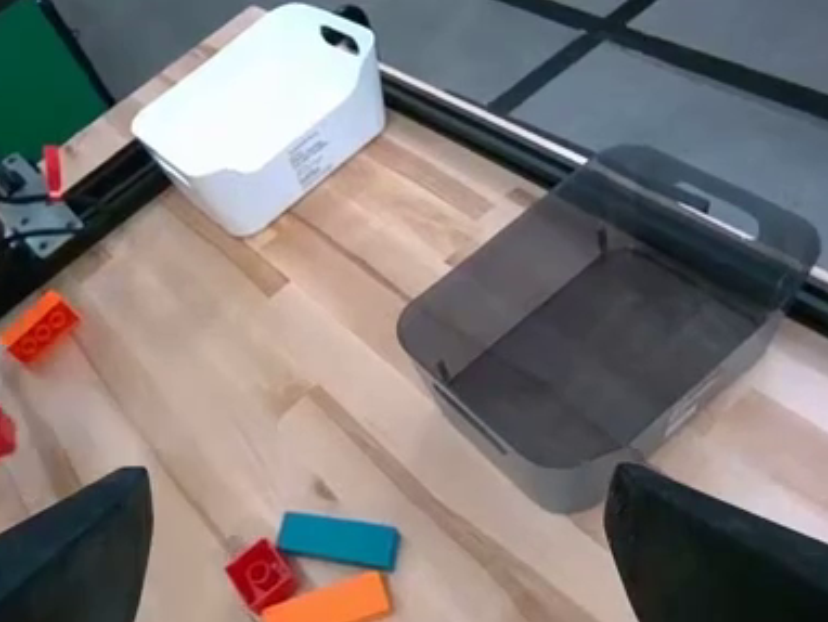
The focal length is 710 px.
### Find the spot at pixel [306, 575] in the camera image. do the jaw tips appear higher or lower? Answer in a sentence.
The jaw tips are higher in the camera image.

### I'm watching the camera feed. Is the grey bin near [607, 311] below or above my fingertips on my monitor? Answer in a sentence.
The grey bin near [607, 311] appears above the fingertips in the image.

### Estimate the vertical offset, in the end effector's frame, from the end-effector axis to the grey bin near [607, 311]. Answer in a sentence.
For the arm to point straight at the grey bin near [607, 311], its up/down shift in the gripper frame is 60 millimetres down.

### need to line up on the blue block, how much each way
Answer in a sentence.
To face the blue block head-on, the hand should translate 3 millimetres left and 177 millimetres down.

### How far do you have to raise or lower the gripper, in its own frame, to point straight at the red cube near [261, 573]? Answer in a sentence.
The up/down move of the end effector in its own frame that lines it up with the red cube near [261, 573] is 197 millimetres down.

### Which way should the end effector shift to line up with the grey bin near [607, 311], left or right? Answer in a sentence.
In this image, the grey bin sits on the gripper's right.

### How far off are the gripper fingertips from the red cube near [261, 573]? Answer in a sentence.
The Euclidean distance from the gripper fingertips to the red cube near [261, 573] is 330 millimetres.

